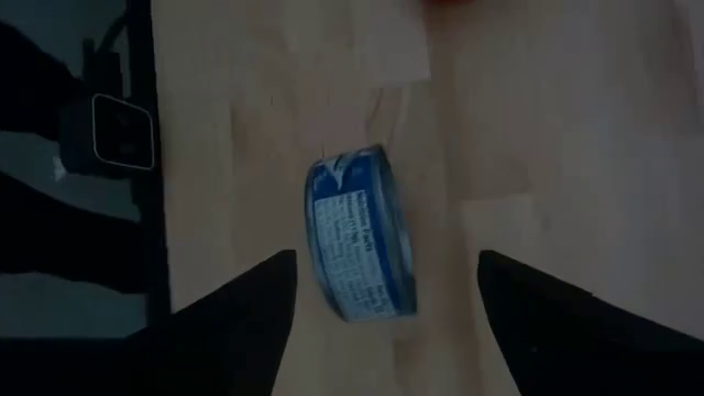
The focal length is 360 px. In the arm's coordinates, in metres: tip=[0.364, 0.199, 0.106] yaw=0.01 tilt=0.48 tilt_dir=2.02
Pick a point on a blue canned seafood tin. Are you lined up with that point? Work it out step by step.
Blue canned seafood tin: at (358, 235)
Going straight down, the gripper lands at: (394, 255)
Error right in the picture ≈ -0.012 m
Error up in the picture ≈ 0.007 m
Picture right, in the arm's axes = (cos(yaw), sin(yaw)) = (cos(0.01), sin(0.01)) = (1.000, 0.010)
Picture up, in the arm's axes = (-sin(yaw), cos(yaw)) = (-0.010, 1.000)
Move = error right × picture right + error up × picture up = -0.012 × (1.000, 0.010) + 0.007 × (-0.010, 1.000) = (-0.012, 0.007) m
Target = tip + move = (0.364, 0.199) + (-0.012, 0.007) = (0.352, 0.206) m
Length of the move = √((-0.012)² + 0.007²) = 0.014 m
Lined up (within 0.02 m)? 0.014 < 0.02, so yes
